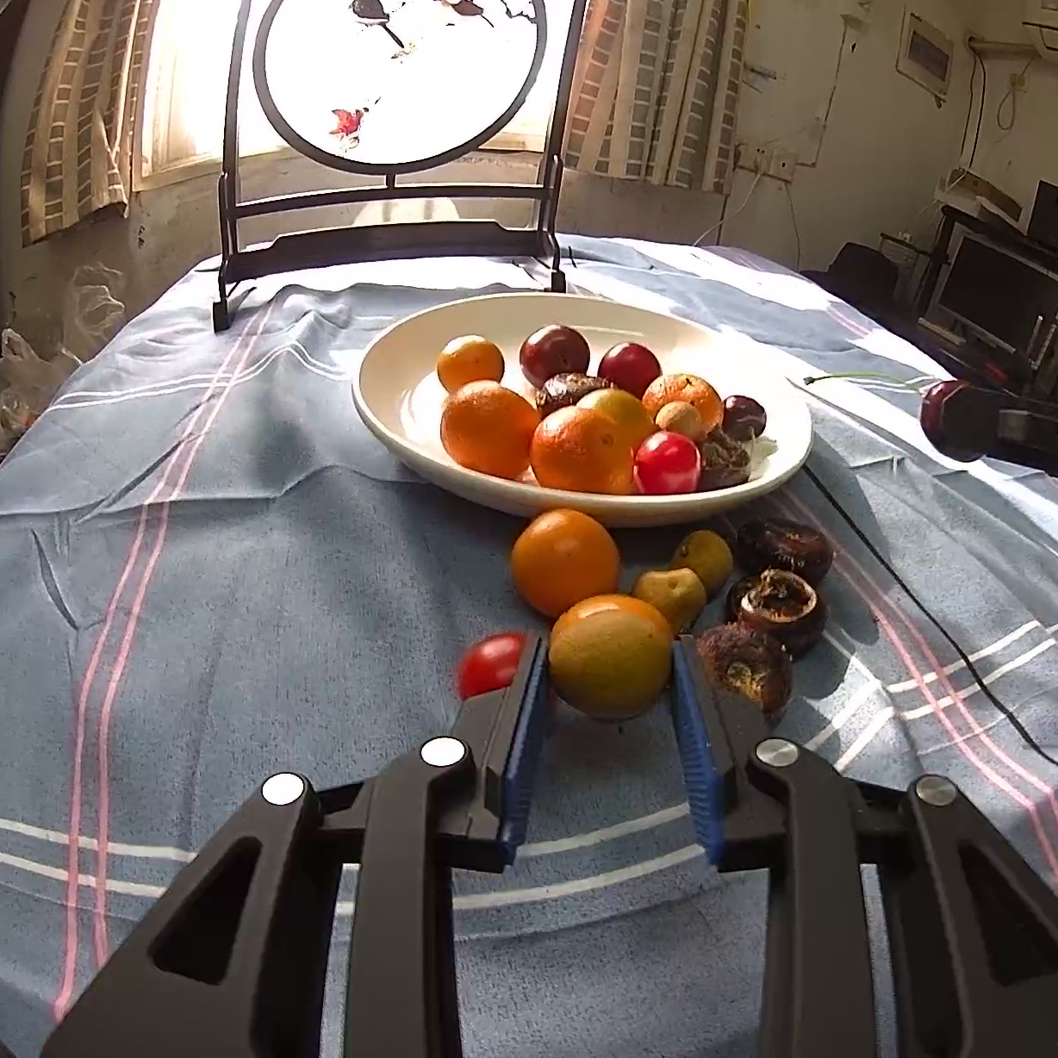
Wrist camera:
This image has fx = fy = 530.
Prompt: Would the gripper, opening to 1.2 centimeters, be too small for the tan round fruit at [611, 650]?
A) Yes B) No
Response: A

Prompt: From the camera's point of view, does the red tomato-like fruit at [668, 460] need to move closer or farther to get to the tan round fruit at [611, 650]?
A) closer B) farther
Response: A

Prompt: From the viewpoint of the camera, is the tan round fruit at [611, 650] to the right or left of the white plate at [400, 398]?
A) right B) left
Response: A

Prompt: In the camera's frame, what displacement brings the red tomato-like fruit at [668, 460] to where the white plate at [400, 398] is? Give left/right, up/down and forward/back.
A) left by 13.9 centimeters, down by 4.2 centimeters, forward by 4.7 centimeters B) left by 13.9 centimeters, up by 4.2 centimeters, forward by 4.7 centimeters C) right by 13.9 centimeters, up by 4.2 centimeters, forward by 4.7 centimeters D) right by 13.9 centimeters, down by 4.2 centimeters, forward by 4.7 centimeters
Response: B

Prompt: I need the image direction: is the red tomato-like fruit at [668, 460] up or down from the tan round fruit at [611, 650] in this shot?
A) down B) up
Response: B

